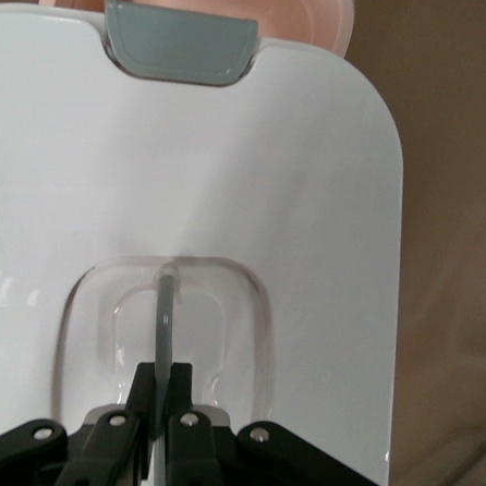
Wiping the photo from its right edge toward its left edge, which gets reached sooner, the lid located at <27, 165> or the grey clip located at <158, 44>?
The grey clip
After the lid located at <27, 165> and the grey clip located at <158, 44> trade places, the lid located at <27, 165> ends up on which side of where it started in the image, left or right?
Right
